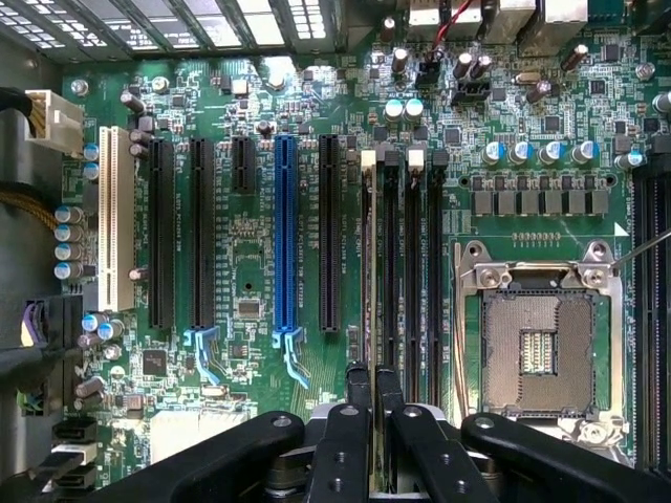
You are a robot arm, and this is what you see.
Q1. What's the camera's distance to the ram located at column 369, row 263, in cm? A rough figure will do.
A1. 19 centimeters

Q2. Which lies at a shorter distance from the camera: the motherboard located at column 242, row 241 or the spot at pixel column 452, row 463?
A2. The spot at pixel column 452, row 463

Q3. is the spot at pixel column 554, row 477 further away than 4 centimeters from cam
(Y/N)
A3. Y

